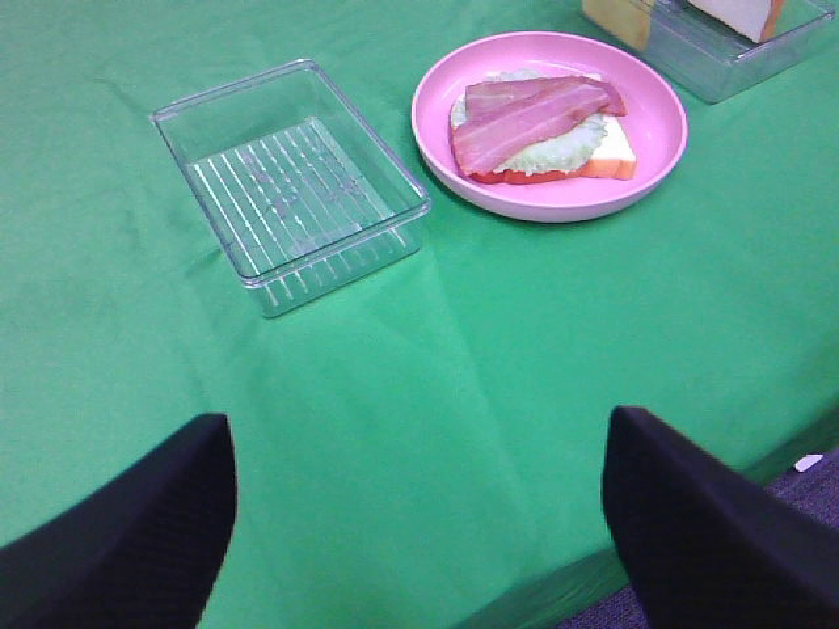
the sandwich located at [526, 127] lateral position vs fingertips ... 8.8 cm right
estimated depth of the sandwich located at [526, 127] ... 49.0 cm
